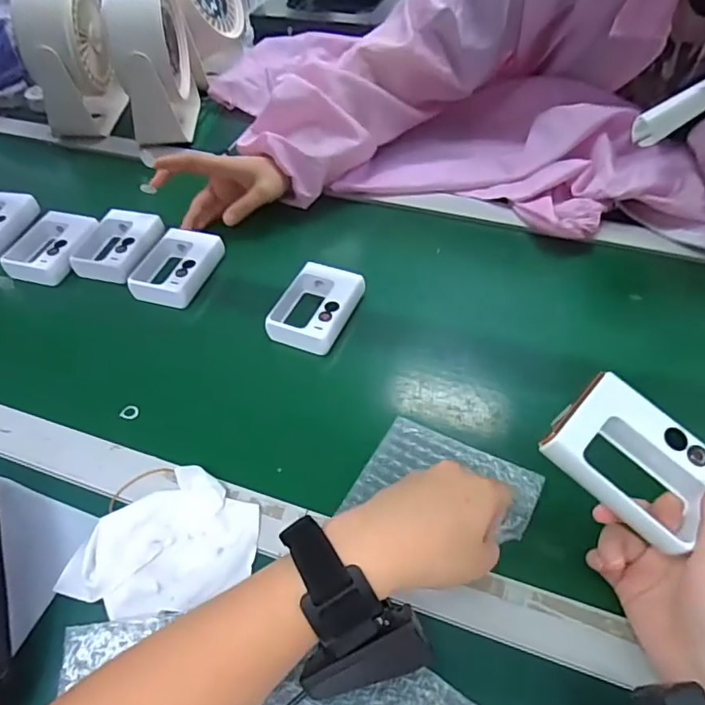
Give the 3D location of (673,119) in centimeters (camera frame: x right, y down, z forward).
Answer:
(27.4, -19.8, 47.3)

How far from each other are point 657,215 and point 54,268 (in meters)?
0.65

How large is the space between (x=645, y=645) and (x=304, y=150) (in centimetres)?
54.0

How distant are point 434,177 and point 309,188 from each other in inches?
6.55

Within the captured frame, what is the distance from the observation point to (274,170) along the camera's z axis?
59.8cm

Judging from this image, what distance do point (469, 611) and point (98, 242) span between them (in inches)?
20.78

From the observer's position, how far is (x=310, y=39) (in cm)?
88.3

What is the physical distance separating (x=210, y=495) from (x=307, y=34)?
79.4 cm

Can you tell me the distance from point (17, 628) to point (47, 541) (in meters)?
0.07

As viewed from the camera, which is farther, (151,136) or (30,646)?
(151,136)

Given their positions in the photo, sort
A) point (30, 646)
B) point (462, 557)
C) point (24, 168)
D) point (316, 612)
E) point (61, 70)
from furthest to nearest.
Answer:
point (24, 168)
point (61, 70)
point (30, 646)
point (462, 557)
point (316, 612)

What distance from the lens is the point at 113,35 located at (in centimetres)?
63.6

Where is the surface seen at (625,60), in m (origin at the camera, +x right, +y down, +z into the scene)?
(0.316, -0.337, 0.642)

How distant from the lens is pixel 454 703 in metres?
0.30

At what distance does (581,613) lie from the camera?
338 mm

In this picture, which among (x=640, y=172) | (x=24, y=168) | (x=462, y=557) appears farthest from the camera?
(x=24, y=168)

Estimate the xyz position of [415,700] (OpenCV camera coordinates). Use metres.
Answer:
(0.037, 0.204, 0.302)

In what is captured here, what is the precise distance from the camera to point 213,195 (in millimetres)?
607

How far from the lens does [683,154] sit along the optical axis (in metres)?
0.64

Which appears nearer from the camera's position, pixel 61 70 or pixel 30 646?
pixel 30 646

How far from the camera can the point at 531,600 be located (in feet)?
1.13

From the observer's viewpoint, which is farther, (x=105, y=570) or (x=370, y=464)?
(x=370, y=464)

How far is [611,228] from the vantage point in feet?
1.98
